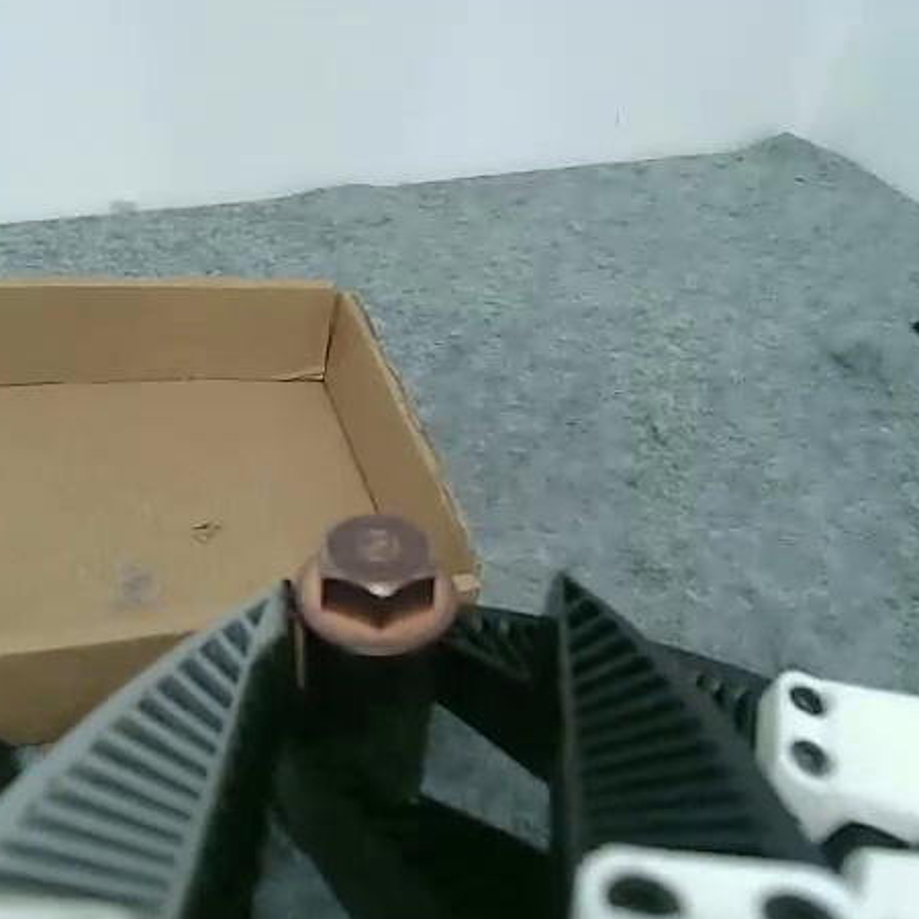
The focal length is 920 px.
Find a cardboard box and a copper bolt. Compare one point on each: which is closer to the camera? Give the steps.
Cardboard box: pixel (150, 446), depth ≈ 32.1 cm
Copper bolt: pixel (376, 595), depth ≈ 12.1 cm
Comparison: 12.1 < 32.1
Answer: copper bolt
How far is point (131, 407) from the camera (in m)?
0.33
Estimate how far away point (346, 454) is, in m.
0.33
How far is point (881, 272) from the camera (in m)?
0.52
